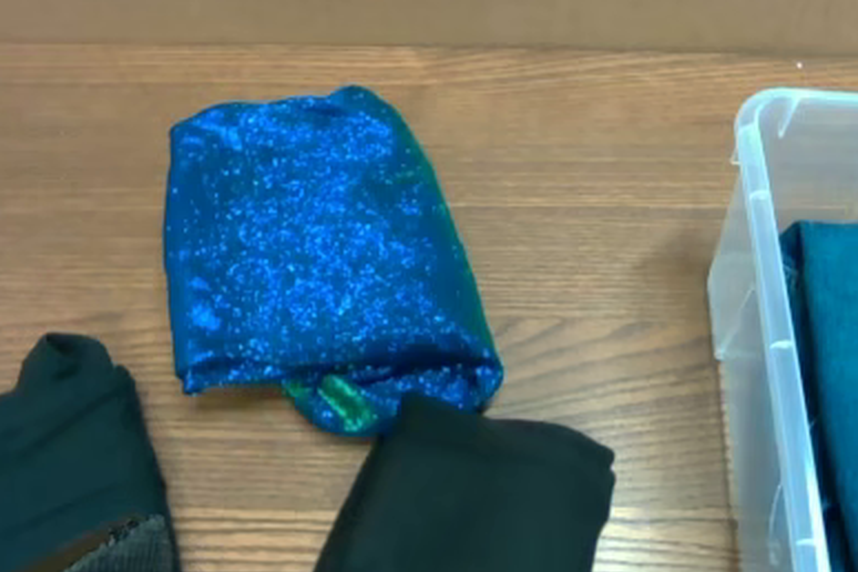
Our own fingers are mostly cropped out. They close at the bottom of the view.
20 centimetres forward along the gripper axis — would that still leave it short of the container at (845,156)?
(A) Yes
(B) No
(A) Yes
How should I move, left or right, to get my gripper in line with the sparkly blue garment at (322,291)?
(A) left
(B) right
(A) left
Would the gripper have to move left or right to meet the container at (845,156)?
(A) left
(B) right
(B) right
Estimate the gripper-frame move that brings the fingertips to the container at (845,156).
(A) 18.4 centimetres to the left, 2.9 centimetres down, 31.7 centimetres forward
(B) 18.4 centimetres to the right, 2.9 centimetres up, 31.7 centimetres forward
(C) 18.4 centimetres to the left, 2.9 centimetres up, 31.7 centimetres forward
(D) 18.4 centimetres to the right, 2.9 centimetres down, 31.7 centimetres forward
(D) 18.4 centimetres to the right, 2.9 centimetres down, 31.7 centimetres forward
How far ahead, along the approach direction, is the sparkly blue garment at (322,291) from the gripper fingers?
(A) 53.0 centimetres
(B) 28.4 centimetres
(B) 28.4 centimetres
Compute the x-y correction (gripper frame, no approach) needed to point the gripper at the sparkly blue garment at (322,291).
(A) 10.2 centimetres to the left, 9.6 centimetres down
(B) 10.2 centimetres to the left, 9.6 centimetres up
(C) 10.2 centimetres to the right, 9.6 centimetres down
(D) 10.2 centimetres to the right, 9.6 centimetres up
(A) 10.2 centimetres to the left, 9.6 centimetres down
